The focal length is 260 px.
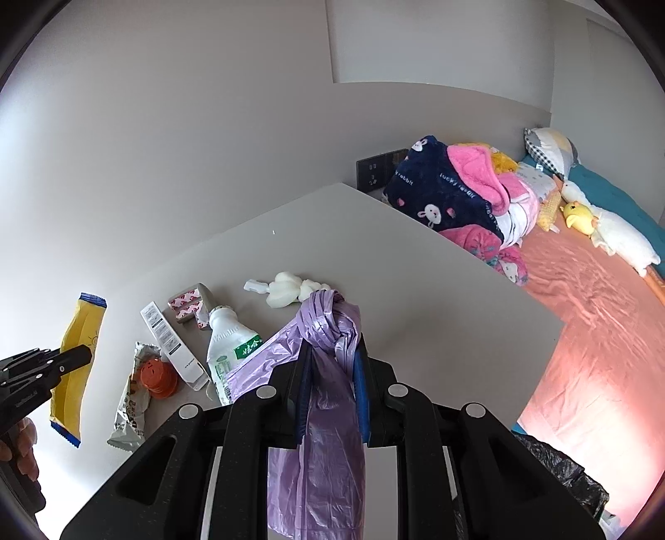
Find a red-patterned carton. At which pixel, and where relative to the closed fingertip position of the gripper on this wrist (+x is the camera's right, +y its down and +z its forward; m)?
(189, 303), offset (-0.189, -0.005, 0.170)

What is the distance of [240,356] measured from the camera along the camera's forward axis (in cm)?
22.8

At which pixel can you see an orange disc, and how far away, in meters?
(158, 376), 0.206 meters

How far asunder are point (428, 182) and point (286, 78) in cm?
34.6

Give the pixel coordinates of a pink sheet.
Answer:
(603, 299)

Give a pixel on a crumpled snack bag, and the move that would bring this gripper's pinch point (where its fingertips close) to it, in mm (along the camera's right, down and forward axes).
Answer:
[131, 399], offset (-221, 94, 61)

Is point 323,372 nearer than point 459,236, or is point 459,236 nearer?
point 323,372

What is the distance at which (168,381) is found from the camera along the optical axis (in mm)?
214

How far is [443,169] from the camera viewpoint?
459mm

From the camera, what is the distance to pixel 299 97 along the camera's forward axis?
35.8 cm

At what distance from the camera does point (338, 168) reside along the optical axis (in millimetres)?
502

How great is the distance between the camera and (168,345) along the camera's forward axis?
0.24 meters

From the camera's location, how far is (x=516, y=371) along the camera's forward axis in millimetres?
210

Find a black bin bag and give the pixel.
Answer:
(565, 474)

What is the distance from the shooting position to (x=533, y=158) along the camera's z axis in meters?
1.11

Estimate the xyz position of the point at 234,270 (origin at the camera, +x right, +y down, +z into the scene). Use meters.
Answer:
(-0.144, -0.014, 0.357)

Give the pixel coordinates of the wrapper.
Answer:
(84,325)

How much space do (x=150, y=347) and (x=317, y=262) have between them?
0.25 metres

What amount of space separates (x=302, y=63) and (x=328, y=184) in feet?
0.86

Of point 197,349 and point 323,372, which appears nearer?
point 323,372

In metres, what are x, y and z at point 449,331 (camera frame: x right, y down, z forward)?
(0.129, 0.057, 0.259)

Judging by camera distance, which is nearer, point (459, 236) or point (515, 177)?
point (459, 236)

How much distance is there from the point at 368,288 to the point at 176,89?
1.297 feet
